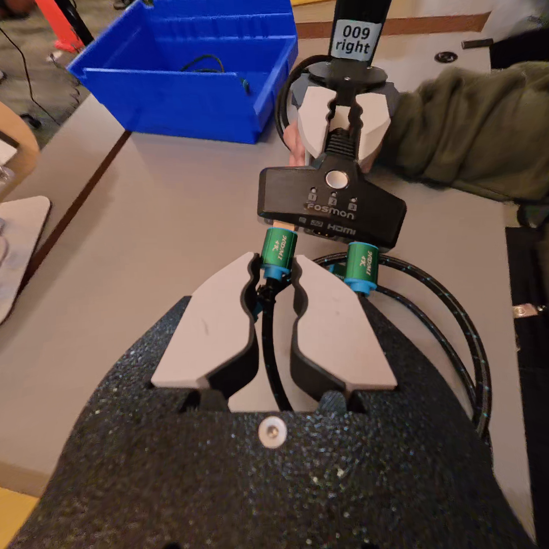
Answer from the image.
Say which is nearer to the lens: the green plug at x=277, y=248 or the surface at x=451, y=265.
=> the green plug at x=277, y=248
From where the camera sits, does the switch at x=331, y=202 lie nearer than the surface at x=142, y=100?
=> yes
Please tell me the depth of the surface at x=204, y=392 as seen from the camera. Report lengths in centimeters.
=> about 6.0 cm
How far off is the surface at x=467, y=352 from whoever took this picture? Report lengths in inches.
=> about 8.5 in
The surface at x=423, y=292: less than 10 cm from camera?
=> no
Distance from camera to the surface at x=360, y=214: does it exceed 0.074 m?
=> yes
